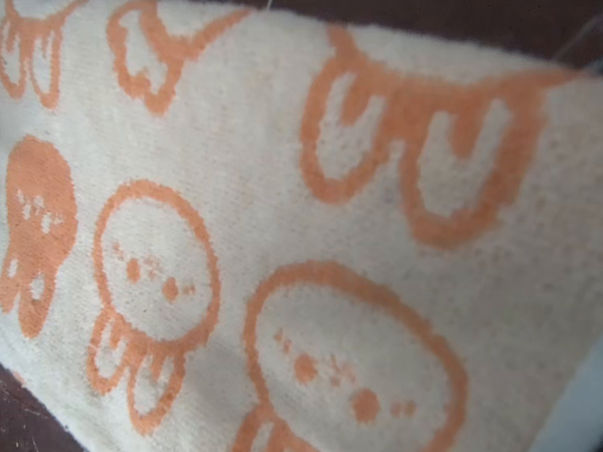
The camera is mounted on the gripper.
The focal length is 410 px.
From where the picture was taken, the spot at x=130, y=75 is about 0.112 meters away.
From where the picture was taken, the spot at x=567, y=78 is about 0.077 meters away.
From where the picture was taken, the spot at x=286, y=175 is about 0.097 meters away.
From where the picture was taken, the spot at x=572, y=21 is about 0.083 meters away.
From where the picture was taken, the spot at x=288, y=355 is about 0.099 meters away.
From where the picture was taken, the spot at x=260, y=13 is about 0.099 meters away.
